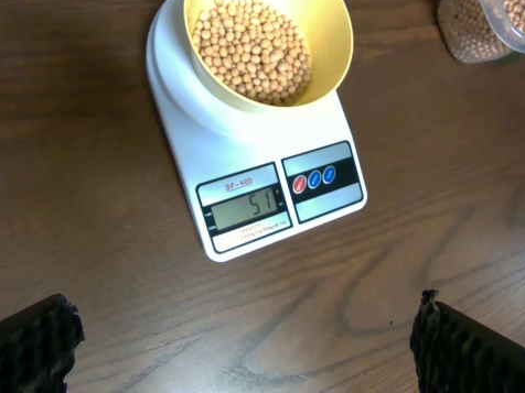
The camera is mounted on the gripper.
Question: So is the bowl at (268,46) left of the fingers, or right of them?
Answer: right

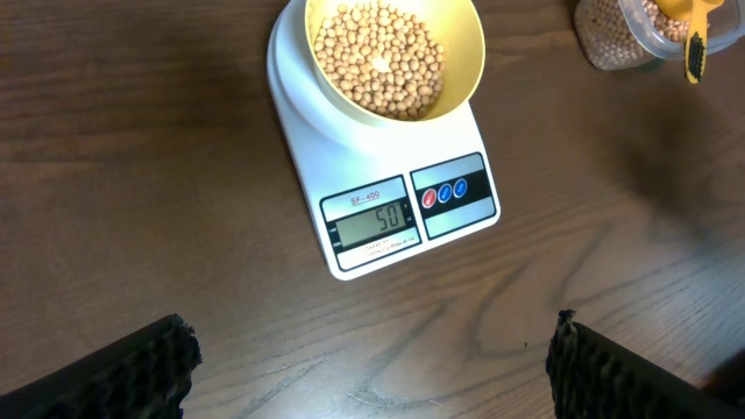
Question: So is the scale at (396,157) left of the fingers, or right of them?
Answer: right

